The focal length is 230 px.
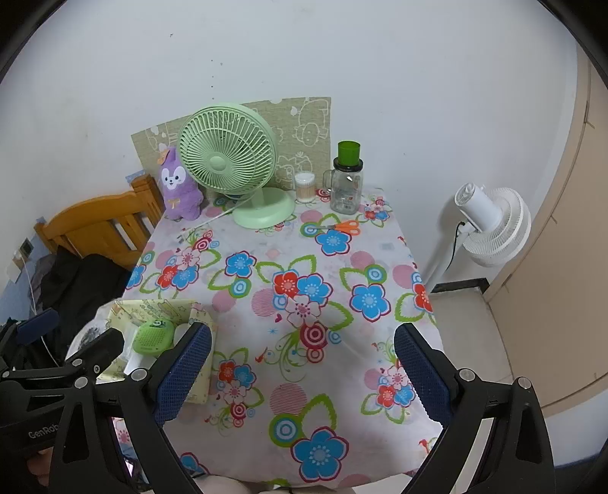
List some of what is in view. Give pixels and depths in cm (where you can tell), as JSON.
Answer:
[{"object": "cotton swab tub", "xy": [304, 187], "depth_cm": 61.1}, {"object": "green cap", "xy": [349, 154], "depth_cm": 48.2}, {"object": "green desk fan", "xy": [228, 156], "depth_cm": 39.3}, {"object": "pale patterned storage box", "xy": [200, 384]}, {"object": "floral table", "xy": [304, 274], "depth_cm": 48.3}, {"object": "purple plush toy", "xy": [178, 186], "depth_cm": 56.3}]

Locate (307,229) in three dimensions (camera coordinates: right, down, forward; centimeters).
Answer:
(1.4, -7.6, 57.5)

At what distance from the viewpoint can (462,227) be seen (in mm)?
623

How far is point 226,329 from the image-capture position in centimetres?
40.7

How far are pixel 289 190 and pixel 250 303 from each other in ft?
1.268

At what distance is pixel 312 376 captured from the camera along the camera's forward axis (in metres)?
0.345

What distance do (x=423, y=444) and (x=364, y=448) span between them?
0.317ft

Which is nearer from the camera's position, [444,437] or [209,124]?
[444,437]

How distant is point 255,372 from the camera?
0.352 m

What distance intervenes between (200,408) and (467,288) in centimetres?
154.0

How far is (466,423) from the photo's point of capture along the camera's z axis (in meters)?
0.042

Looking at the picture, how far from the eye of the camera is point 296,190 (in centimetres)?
63.4

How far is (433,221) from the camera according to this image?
2.644 feet

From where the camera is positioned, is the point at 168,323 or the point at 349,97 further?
the point at 349,97

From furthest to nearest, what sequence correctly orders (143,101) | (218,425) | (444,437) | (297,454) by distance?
(143,101)
(218,425)
(297,454)
(444,437)

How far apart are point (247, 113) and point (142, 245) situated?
2.441 ft

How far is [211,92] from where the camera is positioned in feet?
1.506

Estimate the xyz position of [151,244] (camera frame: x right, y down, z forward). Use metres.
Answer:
(-0.441, -0.047, 0.582)
